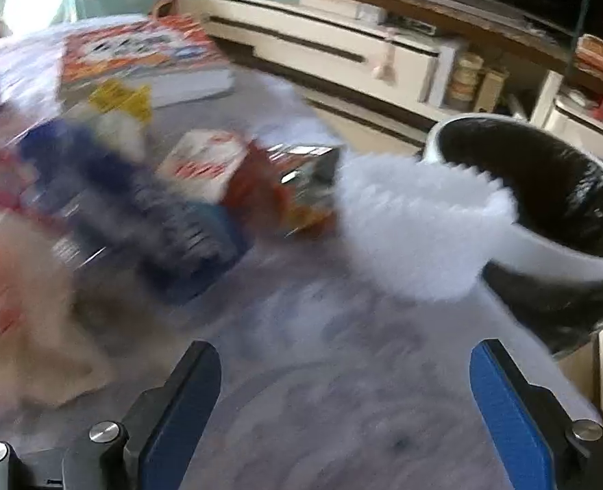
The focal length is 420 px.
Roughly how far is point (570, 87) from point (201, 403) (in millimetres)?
1416

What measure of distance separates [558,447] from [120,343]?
173 mm

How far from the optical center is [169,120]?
1.043ft

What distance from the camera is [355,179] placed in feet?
0.636

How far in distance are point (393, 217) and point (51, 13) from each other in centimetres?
168.6

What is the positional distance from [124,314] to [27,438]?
0.076 metres

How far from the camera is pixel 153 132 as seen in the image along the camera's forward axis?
30.3 centimetres

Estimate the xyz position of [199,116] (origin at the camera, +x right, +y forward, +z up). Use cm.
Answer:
(-8.5, 32.9, 10.4)

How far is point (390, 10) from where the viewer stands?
3.888 ft

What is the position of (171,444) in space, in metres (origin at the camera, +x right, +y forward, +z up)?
(-0.027, 0.076, -0.040)

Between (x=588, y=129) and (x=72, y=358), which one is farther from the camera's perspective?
(x=588, y=129)

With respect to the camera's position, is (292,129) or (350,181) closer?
(350,181)

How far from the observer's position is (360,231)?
0.207 m

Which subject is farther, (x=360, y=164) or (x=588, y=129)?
(x=588, y=129)

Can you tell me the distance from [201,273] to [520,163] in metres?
0.332

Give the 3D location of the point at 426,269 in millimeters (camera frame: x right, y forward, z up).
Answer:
(63, 207, -13)

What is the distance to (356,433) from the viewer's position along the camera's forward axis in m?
0.161

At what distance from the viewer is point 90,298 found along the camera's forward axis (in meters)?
0.188

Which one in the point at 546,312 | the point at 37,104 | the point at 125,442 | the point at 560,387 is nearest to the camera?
the point at 125,442

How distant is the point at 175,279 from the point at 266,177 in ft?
0.275

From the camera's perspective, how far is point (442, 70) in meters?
1.208

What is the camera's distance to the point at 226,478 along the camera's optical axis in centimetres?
14.2

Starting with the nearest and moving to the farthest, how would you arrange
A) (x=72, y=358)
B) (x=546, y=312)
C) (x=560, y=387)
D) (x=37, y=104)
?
(x=72, y=358), (x=560, y=387), (x=546, y=312), (x=37, y=104)
